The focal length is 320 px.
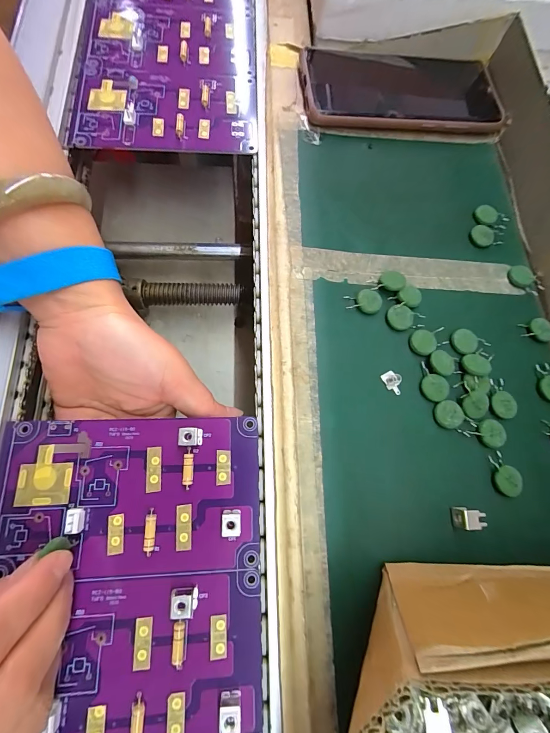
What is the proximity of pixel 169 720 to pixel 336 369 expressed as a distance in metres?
0.196

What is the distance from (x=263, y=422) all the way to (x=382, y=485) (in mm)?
79

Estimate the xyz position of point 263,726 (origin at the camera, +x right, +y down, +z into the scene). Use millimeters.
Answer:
(-6, 178, 158)

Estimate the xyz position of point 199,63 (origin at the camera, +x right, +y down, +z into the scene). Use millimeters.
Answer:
(-67, -267, 281)

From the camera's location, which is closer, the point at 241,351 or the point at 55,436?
the point at 55,436

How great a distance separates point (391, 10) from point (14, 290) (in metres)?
0.356

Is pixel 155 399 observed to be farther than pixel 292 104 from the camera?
No

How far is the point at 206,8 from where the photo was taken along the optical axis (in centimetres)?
30.4

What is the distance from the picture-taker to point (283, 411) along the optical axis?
7.33 inches

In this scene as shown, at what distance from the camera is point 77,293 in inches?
6.84

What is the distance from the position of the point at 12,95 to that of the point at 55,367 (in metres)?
0.138

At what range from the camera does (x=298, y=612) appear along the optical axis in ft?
0.520

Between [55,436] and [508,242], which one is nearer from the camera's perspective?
[55,436]

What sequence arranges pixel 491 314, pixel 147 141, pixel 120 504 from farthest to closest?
pixel 147 141
pixel 491 314
pixel 120 504

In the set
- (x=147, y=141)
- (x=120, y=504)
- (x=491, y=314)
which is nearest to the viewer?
(x=120, y=504)

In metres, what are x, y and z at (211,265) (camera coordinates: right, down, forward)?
(-0.069, -0.109, 0.344)

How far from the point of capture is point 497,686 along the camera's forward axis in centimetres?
9.6

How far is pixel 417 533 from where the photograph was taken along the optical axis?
0.176 meters

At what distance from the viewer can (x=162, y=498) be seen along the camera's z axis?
7.08 inches

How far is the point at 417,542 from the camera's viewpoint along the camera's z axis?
17.4 centimetres

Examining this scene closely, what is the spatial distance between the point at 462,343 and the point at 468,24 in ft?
0.898

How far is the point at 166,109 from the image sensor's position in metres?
0.259

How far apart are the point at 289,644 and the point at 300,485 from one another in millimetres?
74
